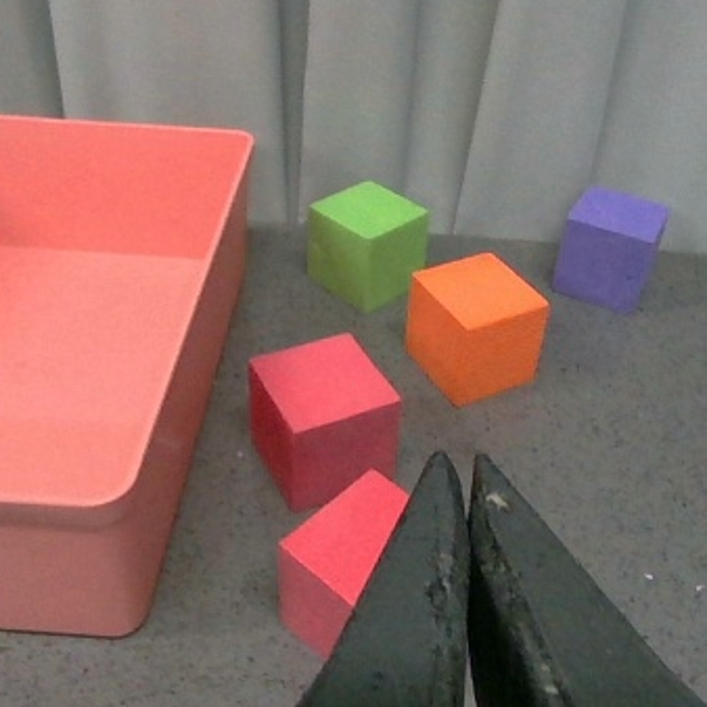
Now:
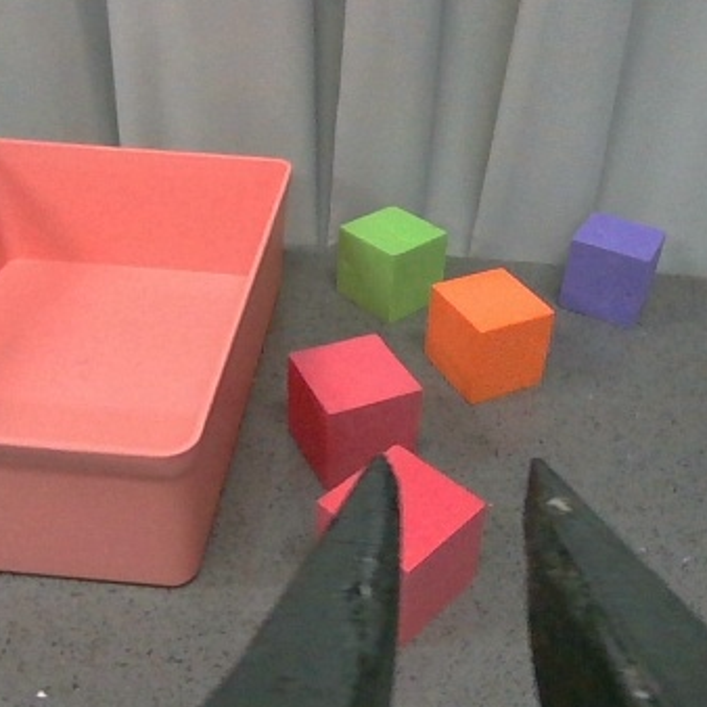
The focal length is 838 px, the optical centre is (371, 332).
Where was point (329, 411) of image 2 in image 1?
[295, 428]
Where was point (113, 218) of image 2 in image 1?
[58, 198]
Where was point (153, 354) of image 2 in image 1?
[102, 353]
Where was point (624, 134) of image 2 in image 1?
[623, 100]
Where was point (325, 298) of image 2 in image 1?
[295, 284]
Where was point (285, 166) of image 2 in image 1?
[247, 139]
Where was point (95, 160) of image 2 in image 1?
[34, 132]
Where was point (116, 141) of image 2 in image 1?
[59, 109]
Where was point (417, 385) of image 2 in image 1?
[395, 395]
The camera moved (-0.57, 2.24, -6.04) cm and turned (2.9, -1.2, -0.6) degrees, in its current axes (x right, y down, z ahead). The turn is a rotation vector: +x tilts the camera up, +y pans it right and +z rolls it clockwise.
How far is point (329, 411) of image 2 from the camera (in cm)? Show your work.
Match in image 1: (295, 428)
Lens distortion: small
With the camera's turn undone = (295, 428) rotated by (-2.9, 1.2, 0.6) degrees = (311, 470)
Parallax in y = 470 - 411 = 59 px
Pixels from centre = 470 - 332 = 138 px
Depth = (focal length * move down - pixels from centre * move ahead) / parallax = (838 * 2.24 - 138 * (-6.04)) / 59 = (1877.12 - (-833.52)) / 59 = 2710.64 / 59 = 45.9 cm
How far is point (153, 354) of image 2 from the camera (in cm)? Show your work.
Match in image 1: (102, 353)
Lens distortion: small
With the camera's turn undone = (102, 353) rotated by (-2.9, 1.2, 0.6) degrees = (120, 393)
Parallax in y = 393 - 354 = 39 px
Pixels from centre = 393 - 332 = 61 px
Depth = (focal length * move down - pixels from centre * move ahead) / parallax = (838 * 2.24 - 61 * (-6.04)) / 39 = (1877.12 - (-368.44)) / 39 = 2245.56 / 39 = 57.6 cm
